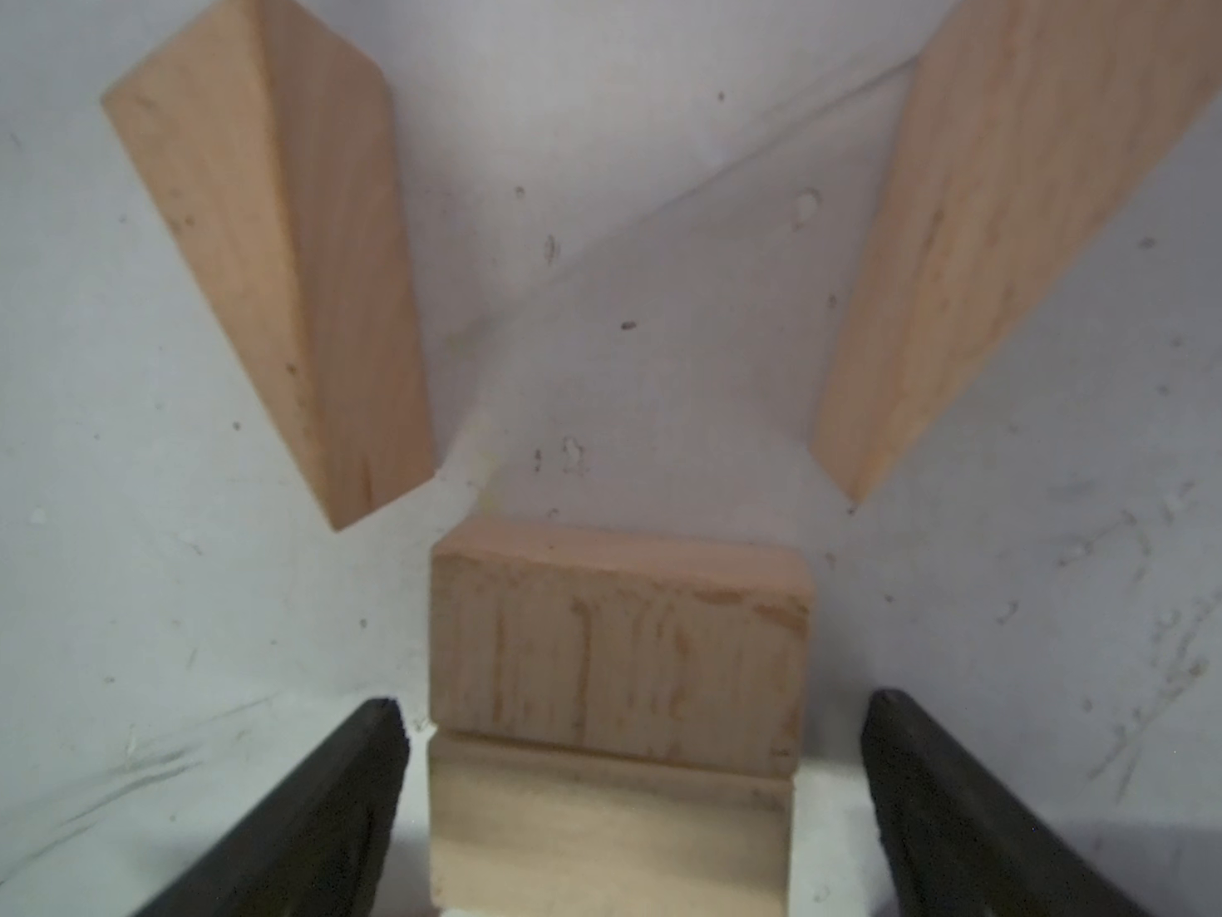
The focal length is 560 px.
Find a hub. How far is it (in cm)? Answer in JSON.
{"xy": [616, 645], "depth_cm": 8.7}
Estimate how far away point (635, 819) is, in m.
0.090
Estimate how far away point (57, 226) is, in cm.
10.6
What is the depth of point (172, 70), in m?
0.071
